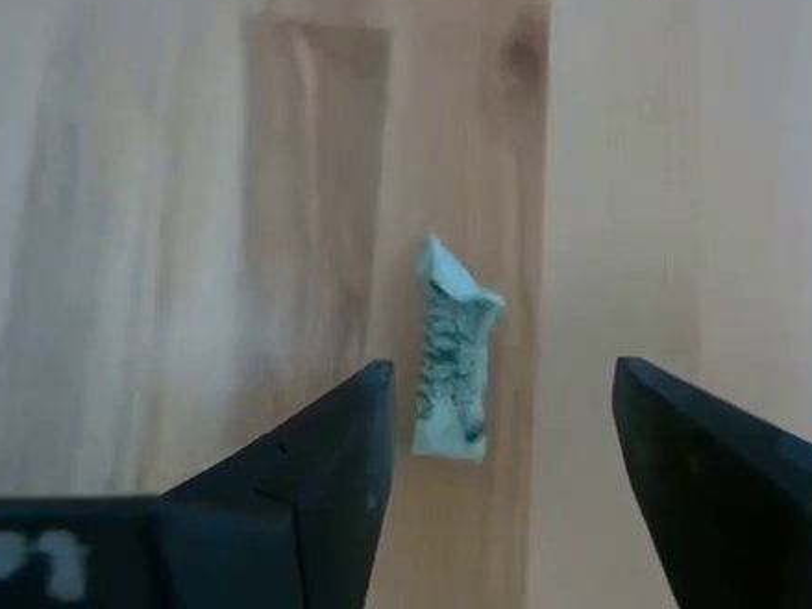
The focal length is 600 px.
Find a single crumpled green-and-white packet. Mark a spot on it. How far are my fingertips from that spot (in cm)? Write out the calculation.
Where the fingertips would meet: at (513, 387), depth ≈ 11.0 cm
Single crumpled green-and-white packet: at (454, 378), depth ≈ 13.7 cm
Forward = object depth - fingertip depth = 13.7 - 11.0 = 2.7 cm
Right of the fingertips ≈ -1.1 cm
Down from the fingertips ≈ 0.3 cm
Total distance = √(forward² + right² + down²) = √(2.7² + (-1.1)² + 0.3²) = 2.9 cm
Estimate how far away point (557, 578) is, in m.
0.147
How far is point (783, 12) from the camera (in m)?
0.176
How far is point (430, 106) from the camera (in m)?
0.160
